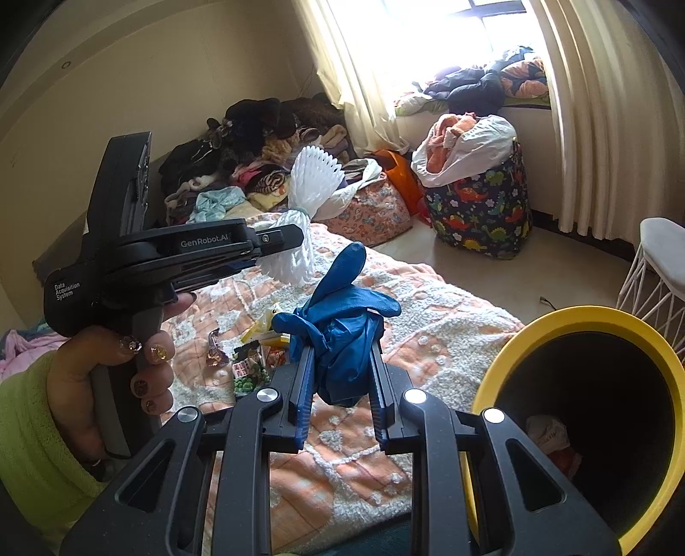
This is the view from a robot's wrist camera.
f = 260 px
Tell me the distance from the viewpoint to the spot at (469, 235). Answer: 1.056 m
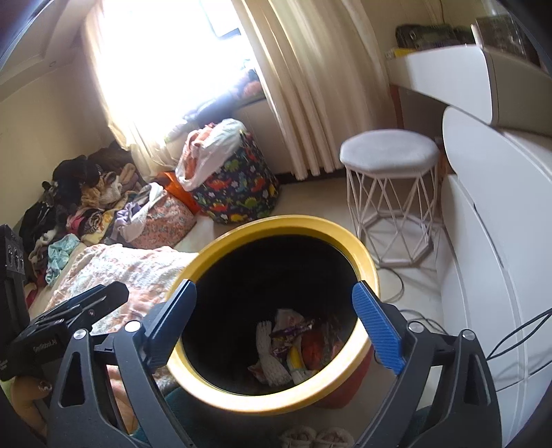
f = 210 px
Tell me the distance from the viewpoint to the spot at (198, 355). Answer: 0.230 m
